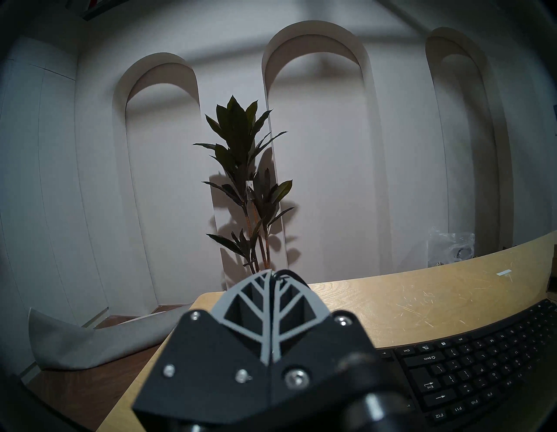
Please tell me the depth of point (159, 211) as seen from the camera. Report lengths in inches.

72.2 in.

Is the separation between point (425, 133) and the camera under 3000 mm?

Yes.

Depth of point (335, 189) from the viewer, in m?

1.711 m.

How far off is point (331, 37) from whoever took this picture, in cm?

153.3 cm.

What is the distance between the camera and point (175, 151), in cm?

174.5 cm.

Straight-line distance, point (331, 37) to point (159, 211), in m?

2.090 m.

